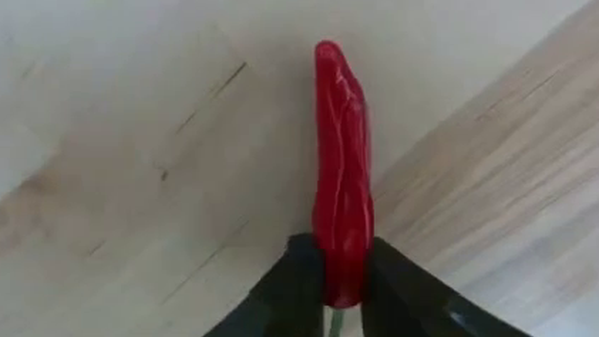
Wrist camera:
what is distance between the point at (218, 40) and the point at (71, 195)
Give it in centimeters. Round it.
roughly 5 centimeters
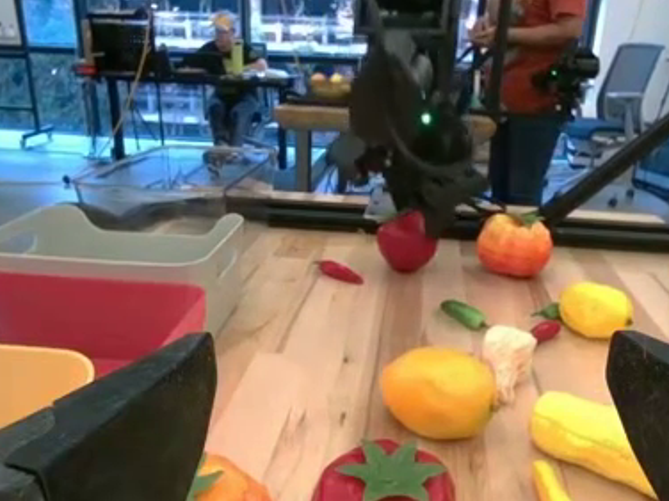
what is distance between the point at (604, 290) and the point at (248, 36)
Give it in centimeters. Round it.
roughly 385 centimeters
